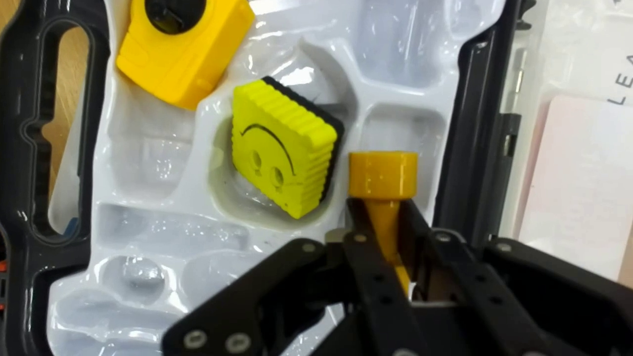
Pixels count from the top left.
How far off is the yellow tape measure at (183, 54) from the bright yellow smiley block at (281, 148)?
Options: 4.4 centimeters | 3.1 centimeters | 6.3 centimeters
6.3 centimeters
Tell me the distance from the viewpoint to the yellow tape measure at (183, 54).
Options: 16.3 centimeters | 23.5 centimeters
16.3 centimeters
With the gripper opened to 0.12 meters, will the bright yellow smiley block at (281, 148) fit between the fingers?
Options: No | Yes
Yes
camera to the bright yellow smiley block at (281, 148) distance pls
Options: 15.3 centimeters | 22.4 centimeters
15.3 centimeters
